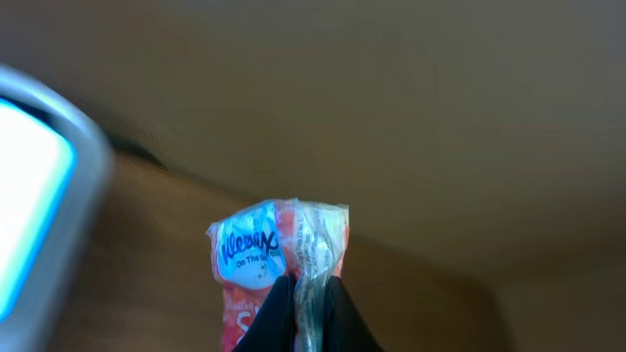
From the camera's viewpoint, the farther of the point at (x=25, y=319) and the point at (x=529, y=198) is the point at (x=529, y=198).
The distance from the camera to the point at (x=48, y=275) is 168 millimeters.
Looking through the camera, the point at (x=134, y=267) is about 201 millimeters away.
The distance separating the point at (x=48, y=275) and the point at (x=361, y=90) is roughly 210 millimeters.
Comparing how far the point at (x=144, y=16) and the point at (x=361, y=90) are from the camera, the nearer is the point at (x=144, y=16).
